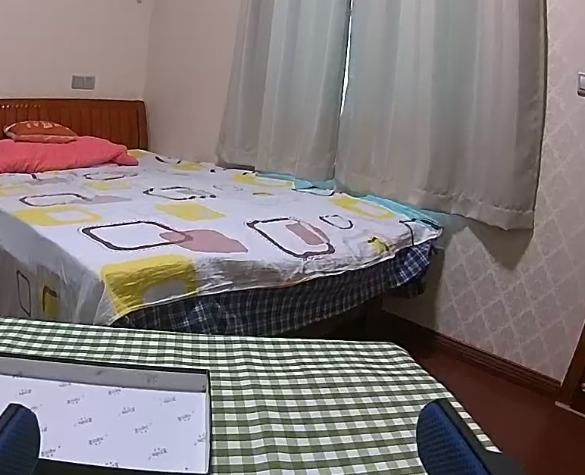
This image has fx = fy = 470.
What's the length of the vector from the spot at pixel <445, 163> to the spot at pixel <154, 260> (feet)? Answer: 4.2
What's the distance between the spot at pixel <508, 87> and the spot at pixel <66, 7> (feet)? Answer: 8.5
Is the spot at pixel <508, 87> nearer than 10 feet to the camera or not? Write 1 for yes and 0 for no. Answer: 1
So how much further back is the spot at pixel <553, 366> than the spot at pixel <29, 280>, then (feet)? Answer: 2.0
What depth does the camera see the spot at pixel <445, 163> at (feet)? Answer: 5.8
